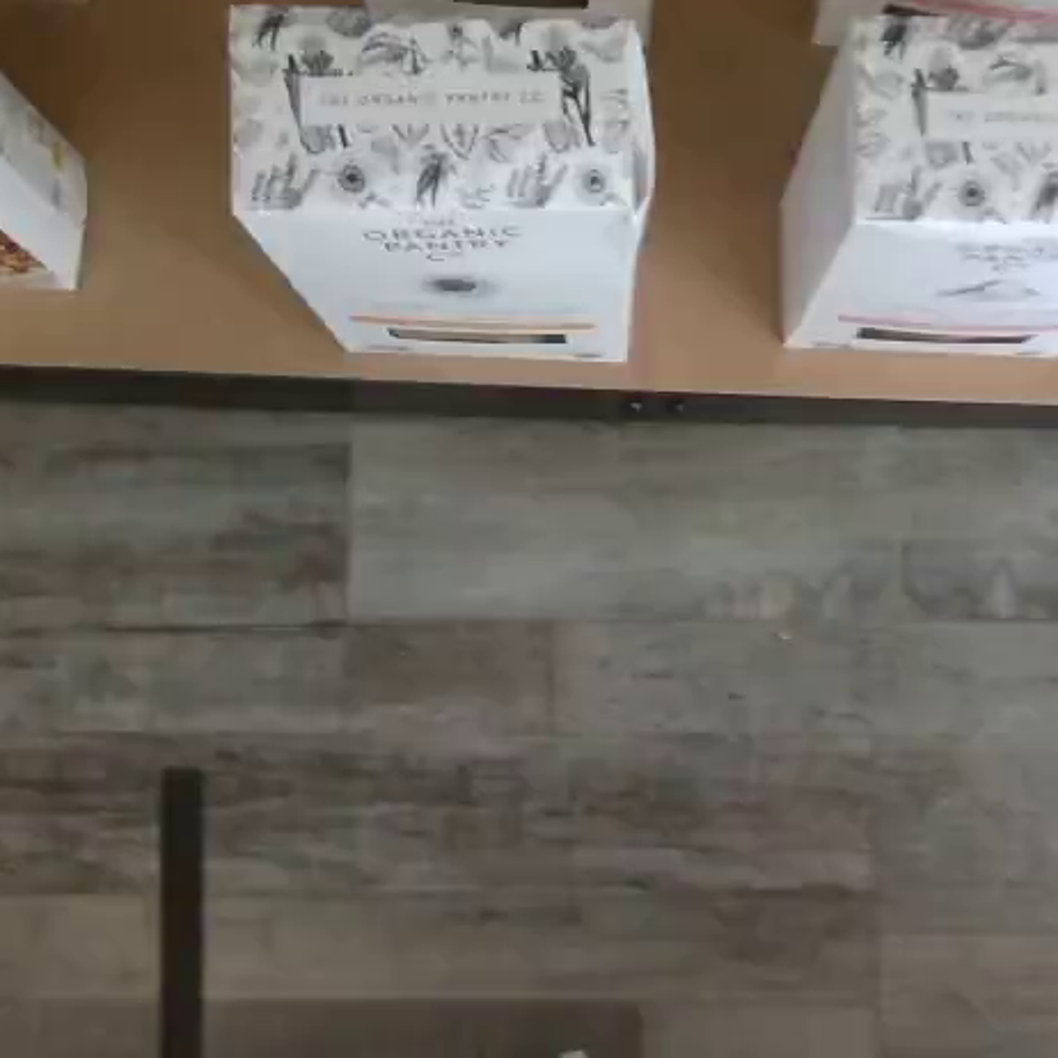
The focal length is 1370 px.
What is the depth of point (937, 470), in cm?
66.7
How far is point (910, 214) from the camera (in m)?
0.420
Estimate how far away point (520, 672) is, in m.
0.647
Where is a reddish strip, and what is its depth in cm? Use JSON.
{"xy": [905, 324], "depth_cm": 53.9}
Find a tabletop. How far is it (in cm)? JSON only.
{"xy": [724, 337], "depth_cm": 59.6}
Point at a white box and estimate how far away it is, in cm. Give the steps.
Location: (445, 177)
Edge pixels: (231, 177), (650, 190)
Size in pixels = sqrt((650 - 231)^2 + (190 - 177)^2) = 419 px
Actual size: about 12.3 cm
Depth = focal length * actual size / size in pixels = 1370 * 12.3 / 419 = 40.2 cm
